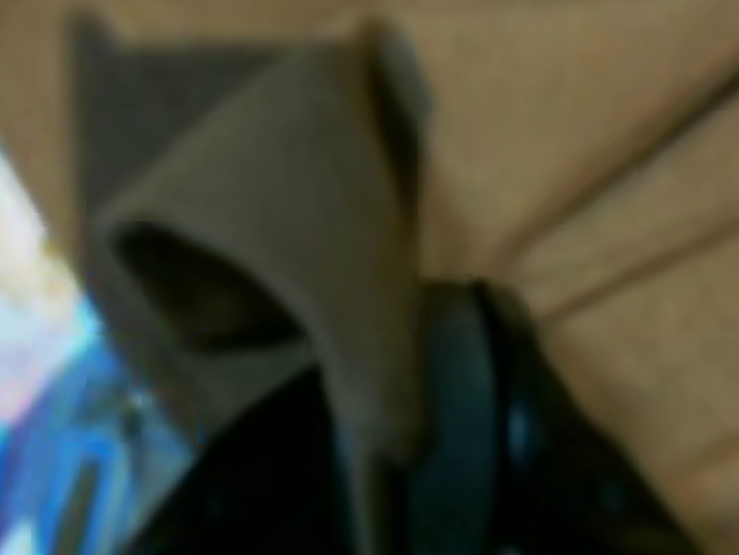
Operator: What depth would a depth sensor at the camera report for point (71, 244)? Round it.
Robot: It's about 5 inches away.
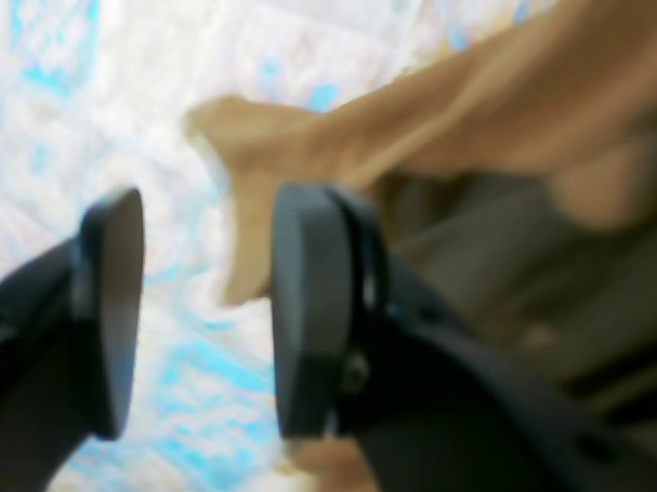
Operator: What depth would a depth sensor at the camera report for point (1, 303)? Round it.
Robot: It's about 3 inches away.
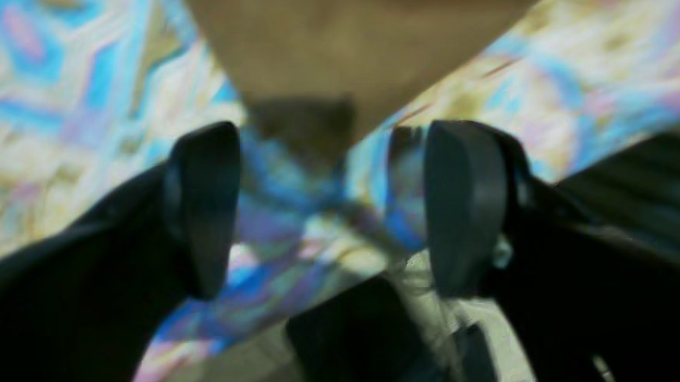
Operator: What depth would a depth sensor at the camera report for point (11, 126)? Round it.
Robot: It's about 6 inches away.
